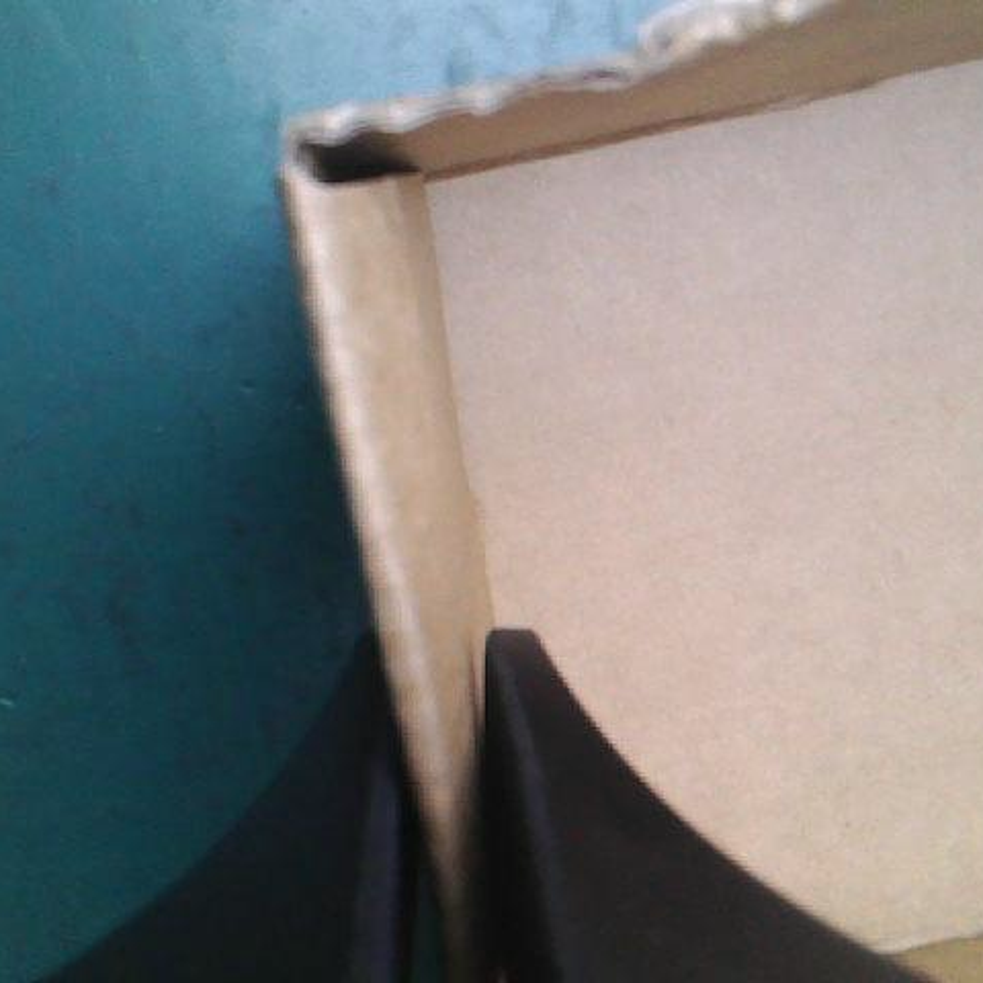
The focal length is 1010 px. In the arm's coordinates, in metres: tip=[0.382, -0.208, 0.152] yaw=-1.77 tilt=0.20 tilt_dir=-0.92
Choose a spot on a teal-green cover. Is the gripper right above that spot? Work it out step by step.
Teal-green cover: pixel (44, 449)
Where the gripper would land: (400, 534)
Offset right in the image ≈ -0.062 m
Offset up in the image ≈ 0.019 m
Image right, in the arm's axes = (cos(yaw), sin(yaw)) = (cos(-1.77), sin(-1.77)) = (-0.198, -0.980)
Image up, in the arm's axes = (-sin(yaw), cos(yaw)) = (0.980, -0.198)
Move = offset right · image right + offset up · image up = -0.062 · (-0.198, -0.980) + 0.019 · (0.980, -0.198) = (0.031, 0.057) m
New position = tip + move = (0.382, -0.208) + (0.031, 0.057) = (0.413, -0.151) m
Distance to move = √(0.031² + 0.057²) = 0.065 m
Lined up (within 0.02 m)? 0.065 ≥ 0.02, so no
